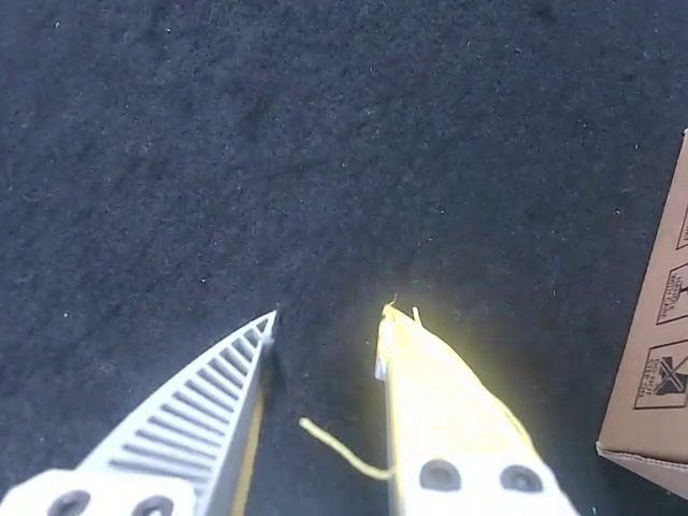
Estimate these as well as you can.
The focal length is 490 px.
1. How far is point (33, 129) from point (333, 48)?
A) 222mm B) 125mm
B) 125mm
2. For my depth test, please say which of point (172, 226) and point (333, 48) is the farther object.
A) point (172, 226) B) point (333, 48)
B) point (333, 48)
3. Is point (22, 276) more distant from the camera than 80mm?
A) No B) Yes
B) Yes
4. Of point (610, 84) and point (285, 234), which sits deeper in the scene?
A) point (285, 234) B) point (610, 84)
B) point (610, 84)
5. Can you tell how far point (47, 82) is from the camera?
A) 196mm B) 107mm C) 58mm
A) 196mm
